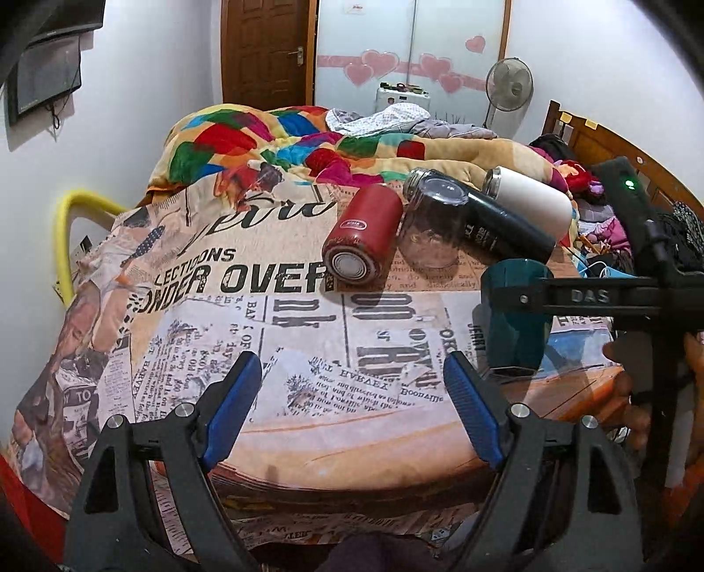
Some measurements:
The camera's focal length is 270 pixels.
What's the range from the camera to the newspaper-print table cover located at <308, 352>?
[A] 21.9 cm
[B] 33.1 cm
A

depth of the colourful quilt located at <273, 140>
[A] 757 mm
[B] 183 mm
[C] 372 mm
A

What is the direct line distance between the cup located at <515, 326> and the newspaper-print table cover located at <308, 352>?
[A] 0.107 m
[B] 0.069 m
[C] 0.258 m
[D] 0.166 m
D

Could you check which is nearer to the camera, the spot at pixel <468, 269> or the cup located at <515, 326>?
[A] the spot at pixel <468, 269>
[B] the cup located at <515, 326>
B

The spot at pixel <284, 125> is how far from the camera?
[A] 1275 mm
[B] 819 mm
B

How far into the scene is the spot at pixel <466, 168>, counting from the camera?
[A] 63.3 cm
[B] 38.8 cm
A

